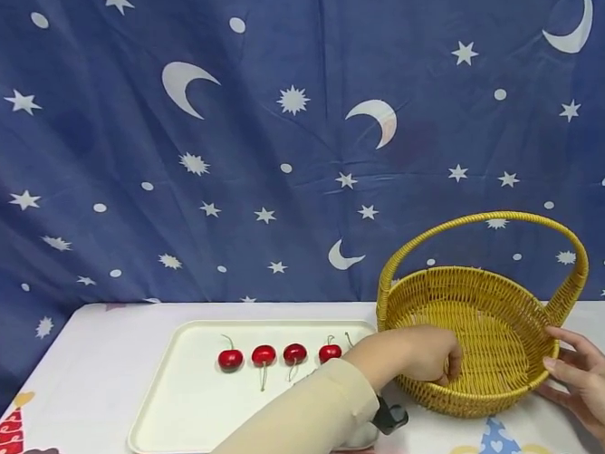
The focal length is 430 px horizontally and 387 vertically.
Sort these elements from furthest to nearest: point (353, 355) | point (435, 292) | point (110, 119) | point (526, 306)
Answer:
point (435, 292) > point (526, 306) > point (110, 119) > point (353, 355)

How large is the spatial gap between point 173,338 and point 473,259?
1.528ft

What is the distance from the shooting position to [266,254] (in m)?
0.67

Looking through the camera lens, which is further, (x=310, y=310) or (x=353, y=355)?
(x=310, y=310)

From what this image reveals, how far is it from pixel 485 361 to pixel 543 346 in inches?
3.48

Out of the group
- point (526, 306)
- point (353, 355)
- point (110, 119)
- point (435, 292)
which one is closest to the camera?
point (353, 355)

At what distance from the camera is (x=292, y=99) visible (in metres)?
0.50

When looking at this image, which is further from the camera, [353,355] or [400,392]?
[400,392]

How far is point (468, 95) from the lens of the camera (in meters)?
0.49

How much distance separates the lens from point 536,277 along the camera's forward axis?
2.142ft

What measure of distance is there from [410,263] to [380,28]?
0.37 metres

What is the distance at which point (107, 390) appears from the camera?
0.61 m

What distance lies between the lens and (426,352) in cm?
47.0

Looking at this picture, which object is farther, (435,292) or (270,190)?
(435,292)

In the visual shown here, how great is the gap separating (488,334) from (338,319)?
24.0 cm

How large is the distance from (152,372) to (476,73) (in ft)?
1.93

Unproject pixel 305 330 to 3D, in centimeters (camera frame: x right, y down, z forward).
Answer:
(0.5, 17.2, 65.1)

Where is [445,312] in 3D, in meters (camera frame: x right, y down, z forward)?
(0.234, 0.156, 0.677)

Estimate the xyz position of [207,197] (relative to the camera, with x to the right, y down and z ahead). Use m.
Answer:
(-0.120, -0.042, 0.610)

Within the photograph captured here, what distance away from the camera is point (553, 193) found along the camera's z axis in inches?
21.95

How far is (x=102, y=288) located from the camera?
2.411 ft

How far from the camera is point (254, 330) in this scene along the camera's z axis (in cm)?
65.8

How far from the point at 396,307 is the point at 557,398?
27.0 centimetres
